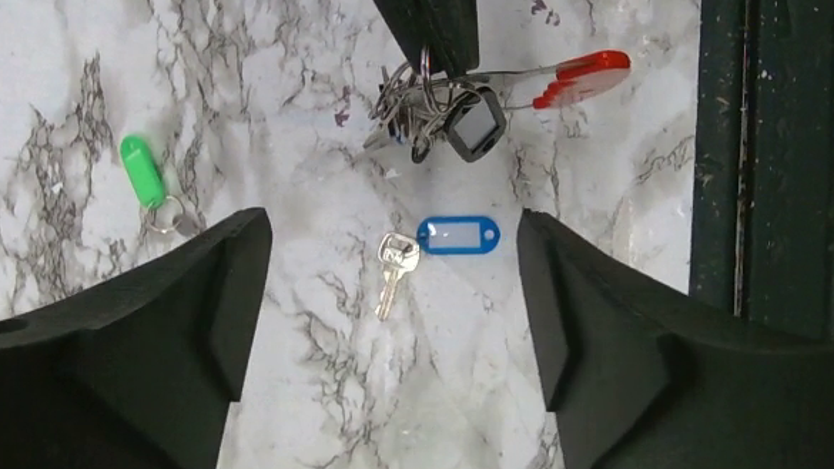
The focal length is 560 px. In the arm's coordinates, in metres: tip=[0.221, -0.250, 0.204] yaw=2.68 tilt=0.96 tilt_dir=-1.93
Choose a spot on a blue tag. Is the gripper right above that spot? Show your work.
Blue tag: at (459, 234)
Where the gripper would land: (452, 210)
Offset right in the image ≈ 0.004 m
Offset up in the image ≈ -0.015 m
Image right, in the arm's axes = (cos(yaw), sin(yaw)) = (cos(2.68), sin(2.68)) = (-0.895, 0.445)
Image up, in the arm's axes = (-sin(yaw), cos(yaw)) = (-0.445, -0.895)
Move = offset right × image right + offset up × image up = 0.004 × (-0.895, 0.445) + (-0.015) × (-0.445, -0.895) = (0.003, 0.015) m
New position = tip + move = (0.221, -0.250) + (0.003, 0.015) = (0.224, -0.235) m
Length of the move = √(0.003² + 0.015²) = 0.015 m
Lined up (within 0.02 m)? 0.015 < 0.02, so yes
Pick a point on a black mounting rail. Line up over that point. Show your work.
Black mounting rail: at (770, 91)
Where the gripper would land: (452, 210)
Offset right in the image ≈ 0.183 m
Offset up in the image ≈ 0.068 m
Image right, in the arm's axes = (cos(yaw), sin(yaw)) = (cos(2.68), sin(2.68)) = (-0.895, 0.445)
Image up, in the arm's axes = (-sin(yaw), cos(yaw)) = (-0.445, -0.895)
Move = offset right × image right + offset up × image up = 0.183 × (-0.895, 0.445) + 0.068 × (-0.445, -0.895) = (-0.194, 0.021) m
New position = tip + move = (0.221, -0.250) + (-0.194, 0.021) = (0.027, -0.229) m
Length of the move = √((-0.194)² + 0.021²) = 0.195 m
Lined up to begin with (within 0.02 m)? 0.195 ≥ 0.02, so no
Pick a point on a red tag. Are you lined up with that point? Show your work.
Red tag: at (585, 74)
Where the gripper would land: (452, 210)
Offset right in the image ≈ 0.056 m
Offset up in the image ≈ 0.047 m
Image right, in the arm's axes = (cos(yaw), sin(yaw)) = (cos(2.68), sin(2.68)) = (-0.895, 0.445)
Image up, in the arm's axes = (-sin(yaw), cos(yaw)) = (-0.445, -0.895)
Move = offset right × image right + offset up × image up = 0.056 × (-0.895, 0.445) + 0.047 × (-0.445, -0.895) = (-0.071, -0.017) m
New position = tip + move = (0.221, -0.250) + (-0.071, -0.017) = (0.150, -0.267) m
Length of the move = √((-0.071)² + (-0.017)²) = 0.073 m
Lined up (within 0.02 m)? 0.073 ≥ 0.02, so no
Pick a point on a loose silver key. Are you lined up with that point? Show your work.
Loose silver key: at (394, 270)
Where the gripper would land: (452, 210)
Offset right in the image ≈ -0.035 m
Offset up in the image ≈ -0.037 m
Image right, in the arm's axes = (cos(yaw), sin(yaw)) = (cos(2.68), sin(2.68)) = (-0.895, 0.445)
Image up, in the arm's axes = (-sin(yaw), cos(yaw)) = (-0.445, -0.895)
Move = offset right × image right + offset up × image up = -0.035 × (-0.895, 0.445) + (-0.037) × (-0.445, -0.895) = (0.048, 0.018) m
New position = tip + move = (0.221, -0.250) + (0.048, 0.018) = (0.269, -0.232) m
Length of the move = √(0.048² + 0.018²) = 0.051 m
Lined up (within 0.02 m)? 0.051 ≥ 0.02, so no
